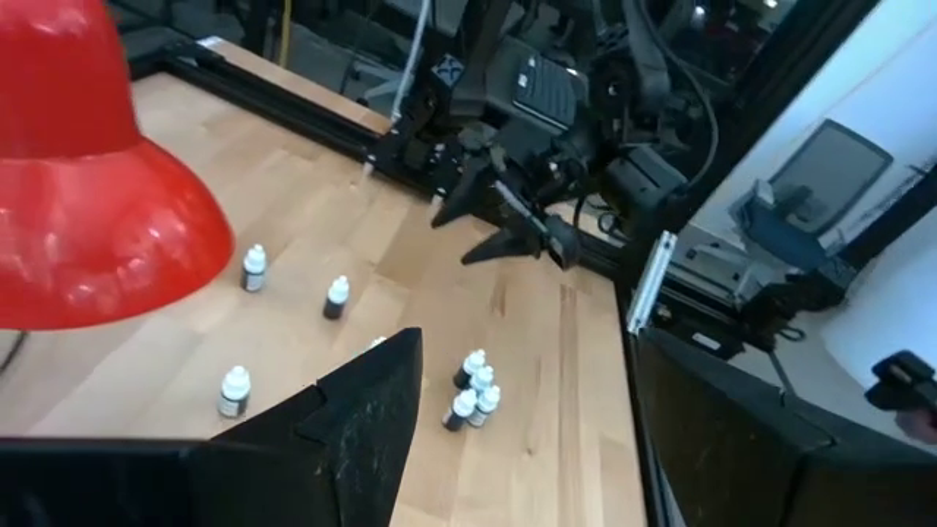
- TCP approach offset of the red cone-shaped lamp at column 88, row 176 (cm): 10.2
- planar TCP move to the red cone-shaped lamp at column 88, row 176 (cm; use signs: + is left and down): [17.2, -2.5]
